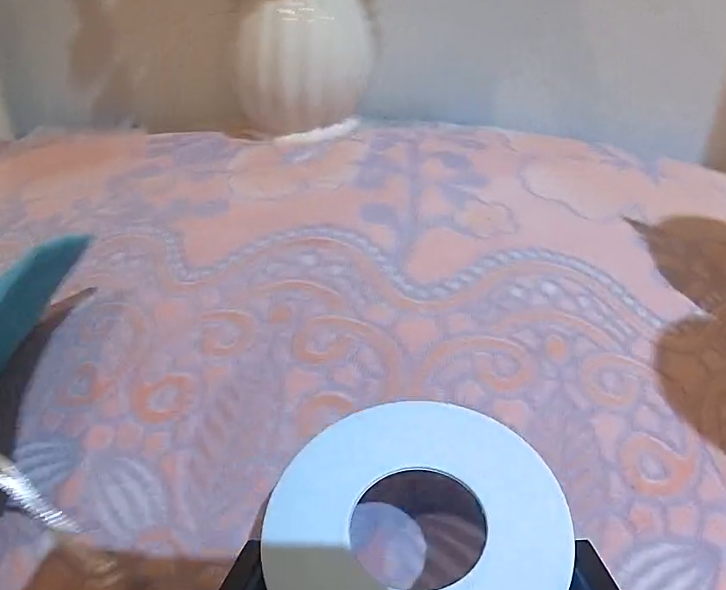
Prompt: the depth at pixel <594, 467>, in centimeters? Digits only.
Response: 13.8

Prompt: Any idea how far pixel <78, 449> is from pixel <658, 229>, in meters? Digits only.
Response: 0.272

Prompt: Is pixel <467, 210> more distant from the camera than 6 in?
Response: yes

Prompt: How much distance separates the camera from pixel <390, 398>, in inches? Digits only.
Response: 6.4

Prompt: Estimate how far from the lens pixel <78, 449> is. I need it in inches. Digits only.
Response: 6.0

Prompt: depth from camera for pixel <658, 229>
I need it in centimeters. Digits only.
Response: 24.1

